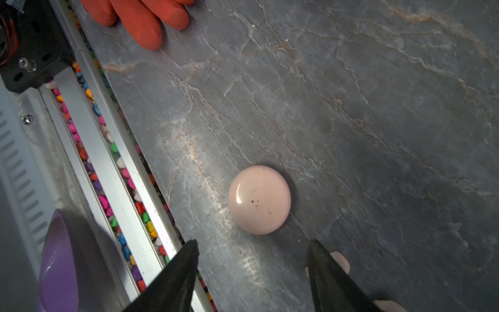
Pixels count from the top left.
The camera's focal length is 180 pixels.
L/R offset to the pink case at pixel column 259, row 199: 0.7 centimeters to the right
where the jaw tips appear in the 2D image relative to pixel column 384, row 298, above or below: above
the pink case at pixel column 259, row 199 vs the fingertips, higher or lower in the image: higher
